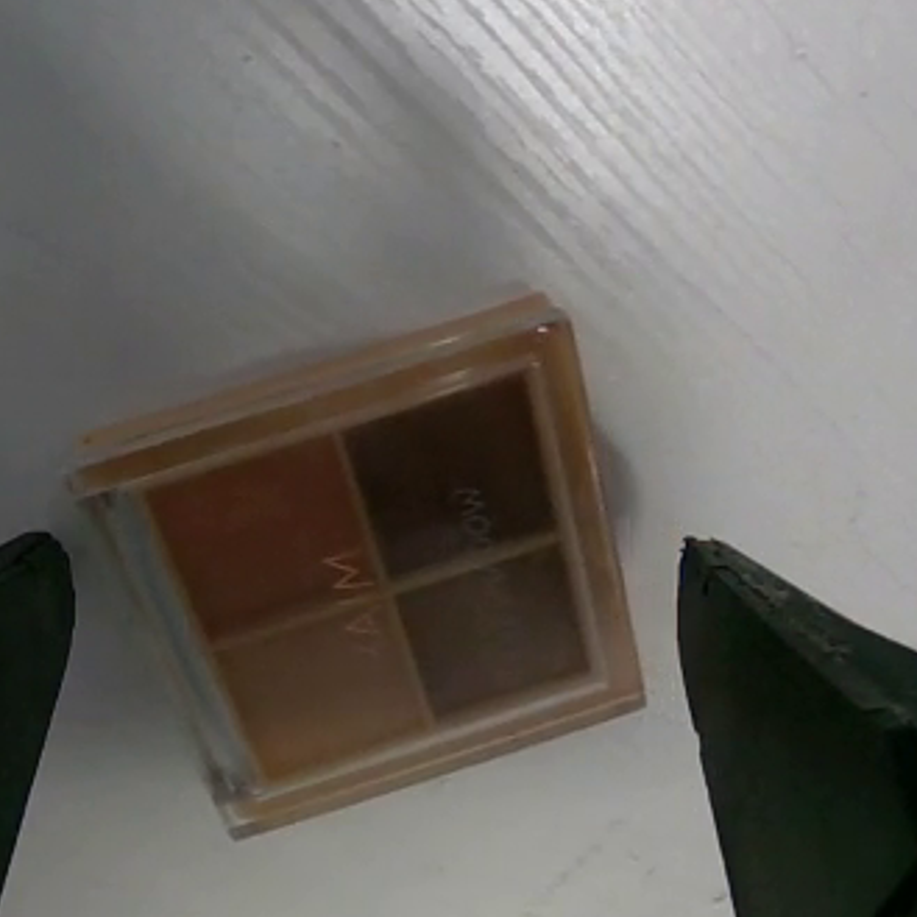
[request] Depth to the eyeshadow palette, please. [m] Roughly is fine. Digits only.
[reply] 0.15
